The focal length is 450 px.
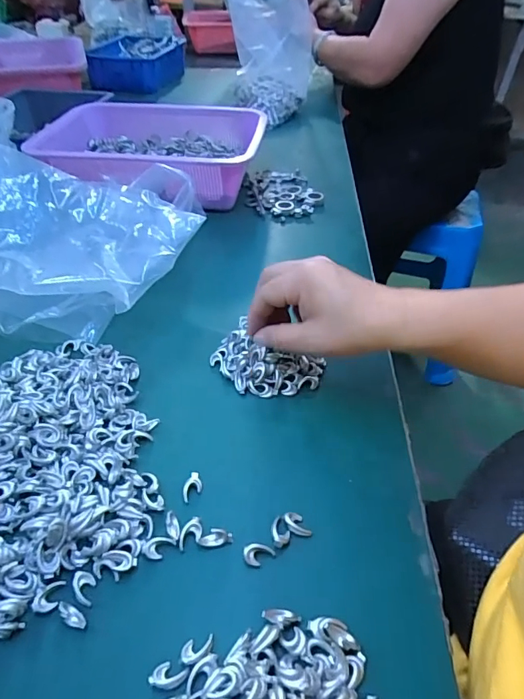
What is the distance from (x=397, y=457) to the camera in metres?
0.340

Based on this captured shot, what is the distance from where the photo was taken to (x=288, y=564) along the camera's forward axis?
280mm

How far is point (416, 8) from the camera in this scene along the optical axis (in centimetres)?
81.6

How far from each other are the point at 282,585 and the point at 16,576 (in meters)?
0.159

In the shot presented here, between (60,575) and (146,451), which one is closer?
(60,575)

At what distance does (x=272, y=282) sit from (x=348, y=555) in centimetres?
19.5

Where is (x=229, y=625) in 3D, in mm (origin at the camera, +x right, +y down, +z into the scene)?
(-18, 155, 254)

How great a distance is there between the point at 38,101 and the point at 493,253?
5.652 ft

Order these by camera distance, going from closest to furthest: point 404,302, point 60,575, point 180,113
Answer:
point 60,575 → point 404,302 → point 180,113

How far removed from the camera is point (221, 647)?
24.5cm

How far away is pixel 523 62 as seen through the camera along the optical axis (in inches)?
76.72

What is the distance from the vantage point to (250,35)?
0.832 metres

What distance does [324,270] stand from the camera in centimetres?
32.0

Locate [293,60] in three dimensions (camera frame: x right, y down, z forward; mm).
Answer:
(62, -568, 888)

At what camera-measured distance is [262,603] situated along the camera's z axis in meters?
0.263

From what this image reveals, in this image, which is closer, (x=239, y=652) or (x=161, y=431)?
(x=239, y=652)

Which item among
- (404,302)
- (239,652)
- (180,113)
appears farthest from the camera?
(180,113)

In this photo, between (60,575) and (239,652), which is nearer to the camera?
(239,652)

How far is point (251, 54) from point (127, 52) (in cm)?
41.1

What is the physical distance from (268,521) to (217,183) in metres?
0.430

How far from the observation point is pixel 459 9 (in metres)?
0.865

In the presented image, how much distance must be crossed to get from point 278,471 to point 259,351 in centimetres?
10.6

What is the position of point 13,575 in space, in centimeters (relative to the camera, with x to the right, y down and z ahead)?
(-14.8, 13.5, 27.0)
